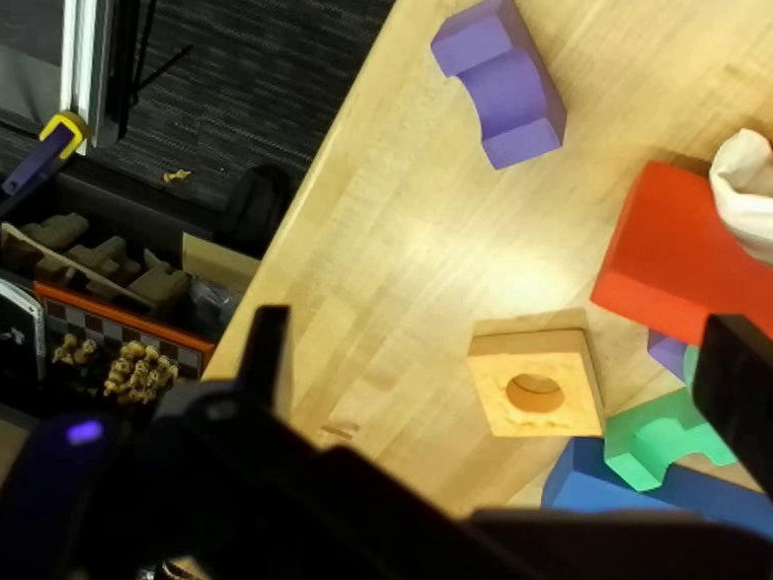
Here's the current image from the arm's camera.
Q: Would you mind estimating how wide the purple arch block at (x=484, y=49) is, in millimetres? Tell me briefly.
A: The true width of the purple arch block at (x=484, y=49) is 39 mm.
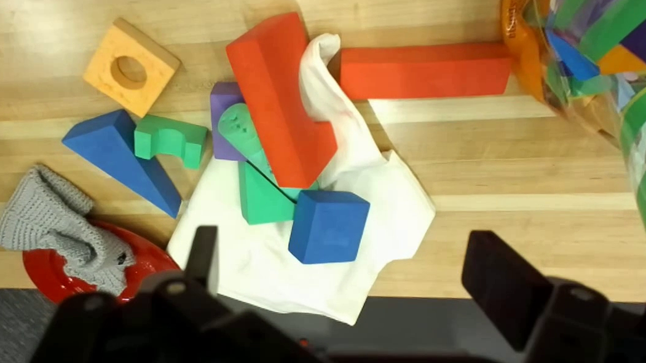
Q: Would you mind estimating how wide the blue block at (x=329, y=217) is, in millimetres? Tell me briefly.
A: The true width of the blue block at (x=329, y=217) is 79 mm.
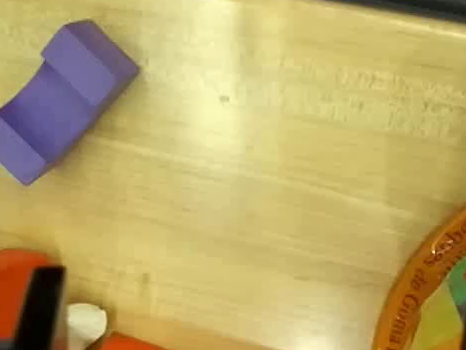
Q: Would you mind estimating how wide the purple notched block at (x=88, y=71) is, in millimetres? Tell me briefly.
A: The true width of the purple notched block at (x=88, y=71) is 38 mm.
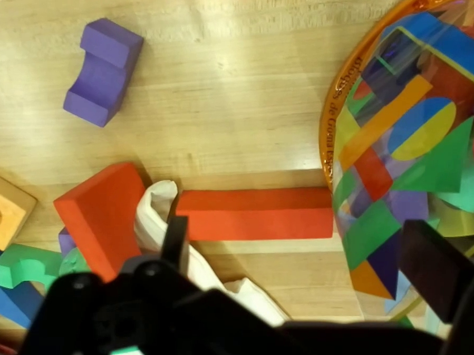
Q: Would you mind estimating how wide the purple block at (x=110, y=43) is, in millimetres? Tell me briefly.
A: The true width of the purple block at (x=110, y=43) is 41 mm.
